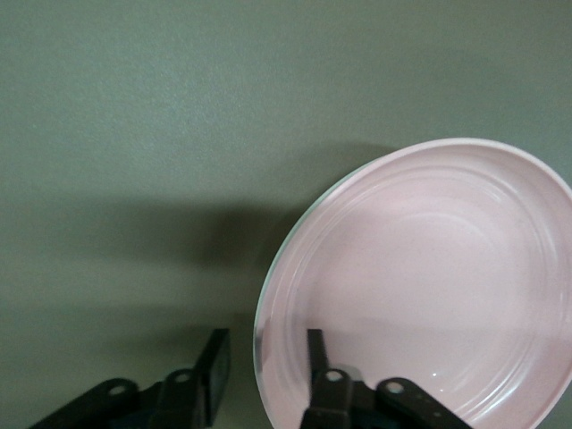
- Give the along-axis distance from the fingertip plane to the pink plate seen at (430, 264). (Unit: cm)
- Estimated 3.9 centimetres.
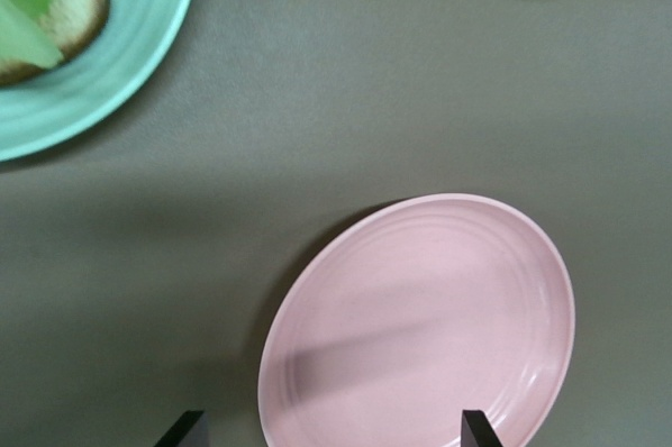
- Give the along-axis distance from the fingertip plane to the light blue plate seen at (46, 110). (Unit: cm)
- Estimated 1.1 centimetres.
